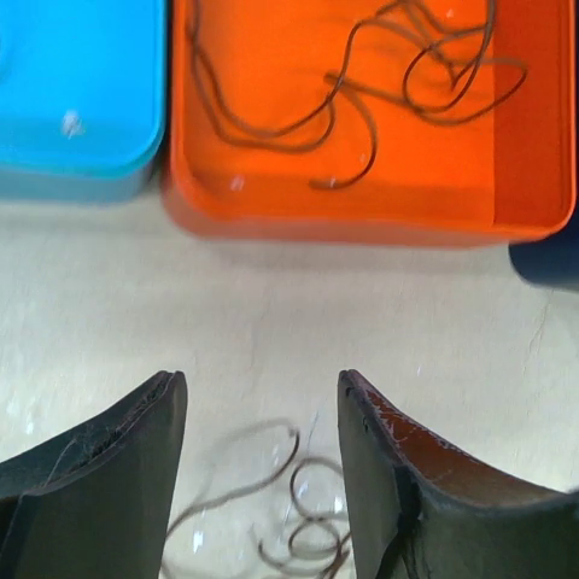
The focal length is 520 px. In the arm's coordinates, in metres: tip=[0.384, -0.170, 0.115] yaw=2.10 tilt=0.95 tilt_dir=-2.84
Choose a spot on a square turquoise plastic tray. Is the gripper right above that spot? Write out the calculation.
Square turquoise plastic tray: pixel (104, 66)
Where the gripper would land: (203, 363)
Offset right in the image ≈ -0.049 m
Offset up in the image ≈ 0.132 m
Image right, in the arm's axes = (cos(yaw), sin(yaw)) = (cos(2.10), sin(2.10)) = (-0.505, 0.863)
Image up, in the arm's axes = (-sin(yaw), cos(yaw)) = (-0.863, -0.505)
Move = offset right · image right + offset up · image up = -0.049 · (-0.505, 0.863) + 0.132 · (-0.863, -0.505) = (-0.089, -0.109) m
Target = tip + move = (0.384, -0.170) + (-0.089, -0.109) = (0.295, -0.279) m
Length of the move = √((-0.089)² + (-0.109)²) = 0.141 m
Lined up (within 0.02 m)? 0.141 ≥ 0.02, so no
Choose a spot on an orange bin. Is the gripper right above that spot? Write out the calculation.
Orange bin: pixel (466, 183)
Where the gripper would land: (203, 363)
Offset right in the image ≈ 0.141 m
Offset up in the image ≈ 0.097 m
Image right, in the arm's axes = (cos(yaw), sin(yaw)) = (cos(2.10), sin(2.10)) = (-0.505, 0.863)
Image up, in the arm's axes = (-sin(yaw), cos(yaw)) = (-0.863, -0.505)
Move = offset right · image right + offset up · image up = 0.141 · (-0.505, 0.863) + 0.097 · (-0.863, -0.505) = (-0.155, 0.073) m
Target = tip + move = (0.384, -0.170) + (-0.155, 0.073) = (0.229, -0.097) m
Length of the move = √((-0.155)² + 0.073²) = 0.171 m
Lined up (within 0.02 m)? 0.171 ≥ 0.02, so no
